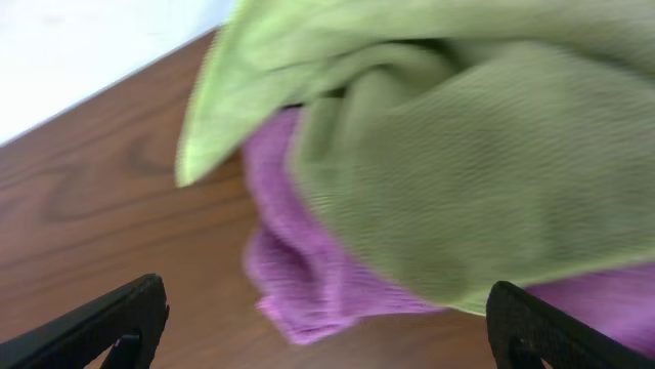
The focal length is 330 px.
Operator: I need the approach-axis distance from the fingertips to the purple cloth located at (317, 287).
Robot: 2.2 inches forward.
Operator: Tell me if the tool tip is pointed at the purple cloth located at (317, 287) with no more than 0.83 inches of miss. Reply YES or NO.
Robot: NO
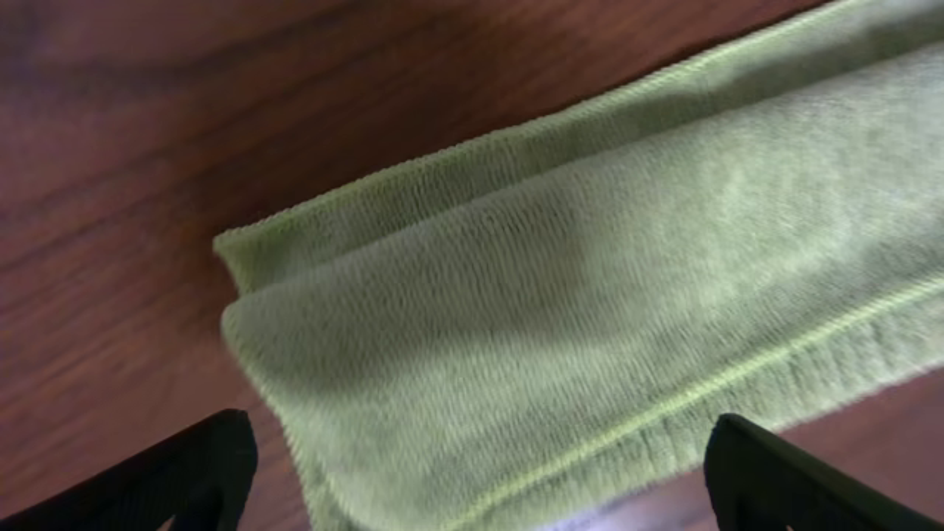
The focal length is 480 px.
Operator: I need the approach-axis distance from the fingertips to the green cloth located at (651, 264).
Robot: 2.3 inches forward.
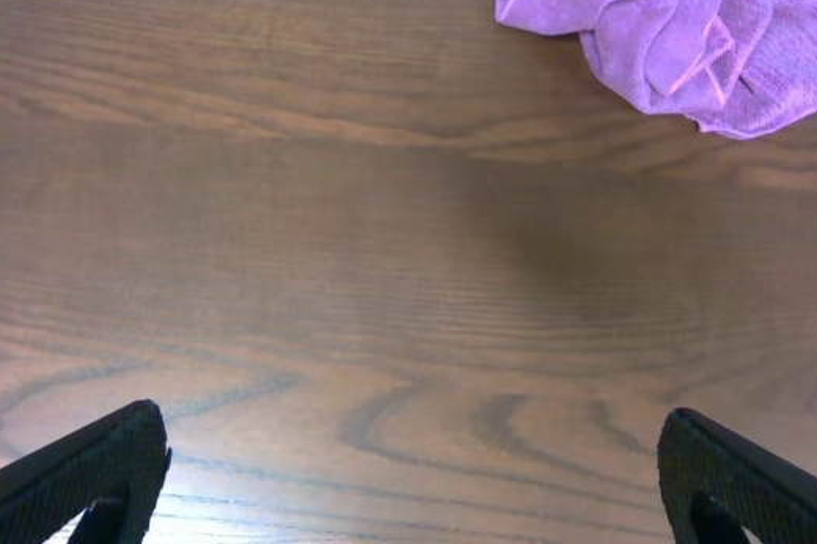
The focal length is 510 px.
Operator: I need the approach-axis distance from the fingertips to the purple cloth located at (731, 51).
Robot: 14.3 inches forward.
